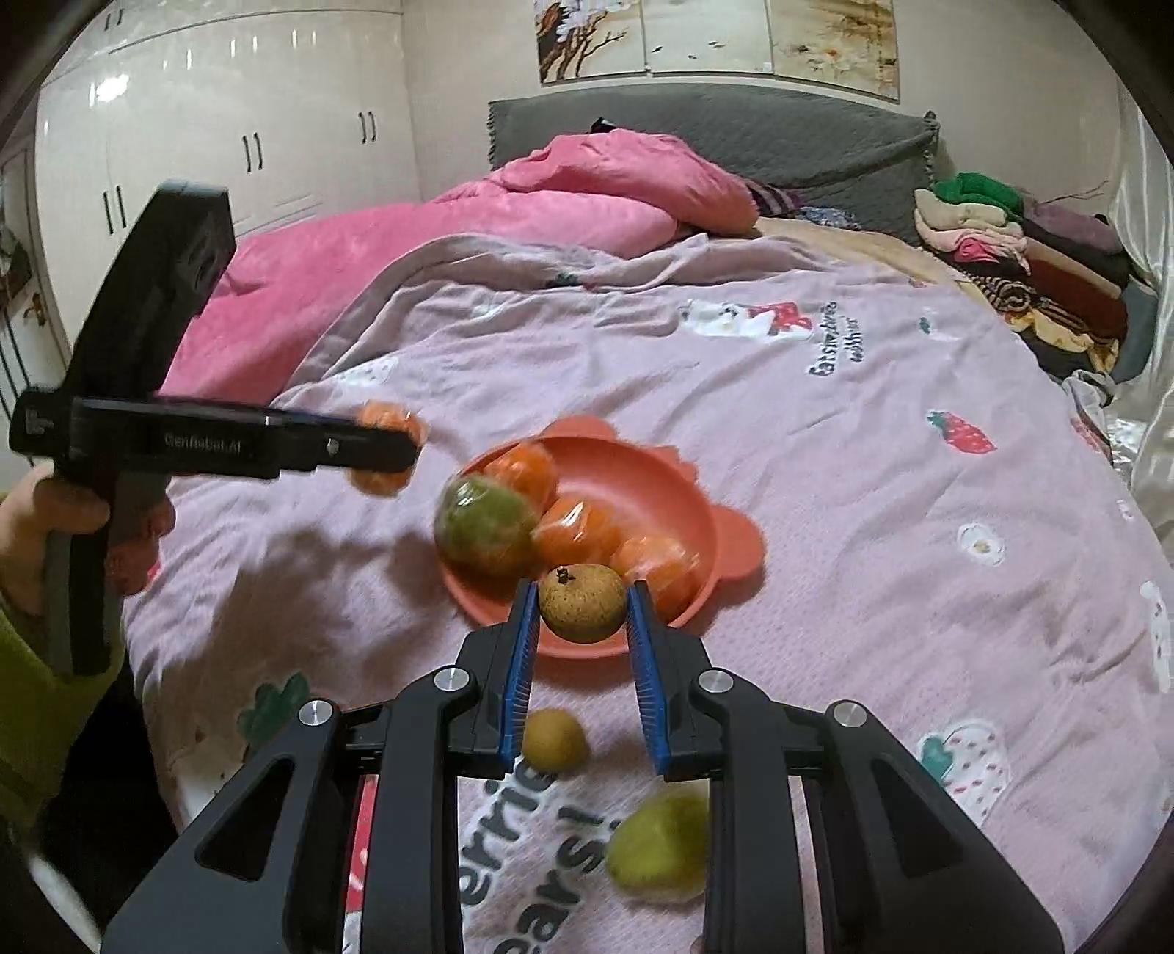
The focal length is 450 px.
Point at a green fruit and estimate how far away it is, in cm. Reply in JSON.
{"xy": [483, 525], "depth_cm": 19.7}
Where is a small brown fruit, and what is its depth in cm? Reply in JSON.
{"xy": [585, 597], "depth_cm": 11.0}
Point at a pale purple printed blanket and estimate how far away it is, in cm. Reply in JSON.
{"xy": [963, 571], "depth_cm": 17.3}
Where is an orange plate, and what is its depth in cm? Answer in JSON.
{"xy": [650, 488], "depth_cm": 24.7}
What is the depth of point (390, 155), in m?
2.01
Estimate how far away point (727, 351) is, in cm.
37.8
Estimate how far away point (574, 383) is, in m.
0.33
